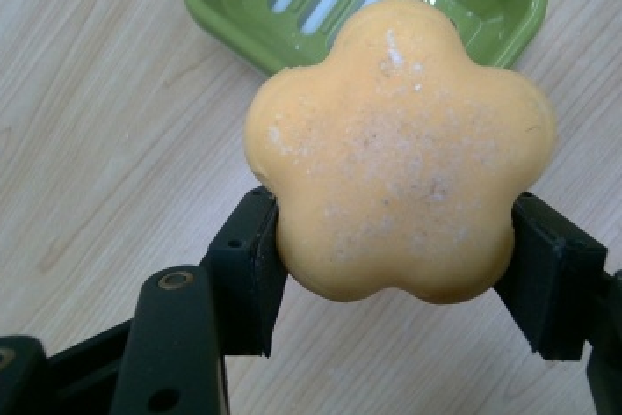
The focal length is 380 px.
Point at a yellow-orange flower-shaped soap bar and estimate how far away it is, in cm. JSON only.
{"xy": [401, 134], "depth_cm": 7.4}
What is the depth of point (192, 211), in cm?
19.3
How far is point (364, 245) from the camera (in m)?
0.08
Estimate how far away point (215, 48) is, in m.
0.19
